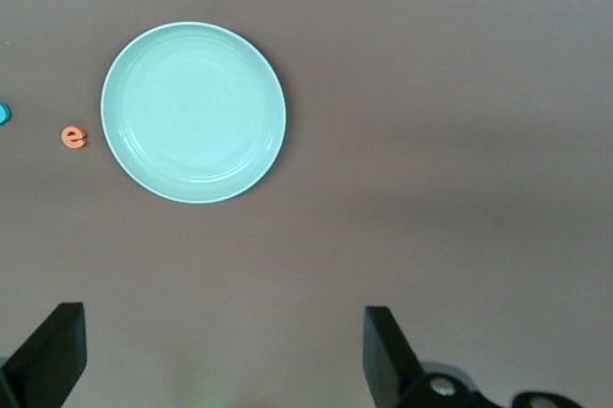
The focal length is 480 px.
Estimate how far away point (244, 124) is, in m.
0.522
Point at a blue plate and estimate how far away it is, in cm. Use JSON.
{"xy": [193, 99], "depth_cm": 51.9}
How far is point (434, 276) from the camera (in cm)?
56.4
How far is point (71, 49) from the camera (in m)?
0.516
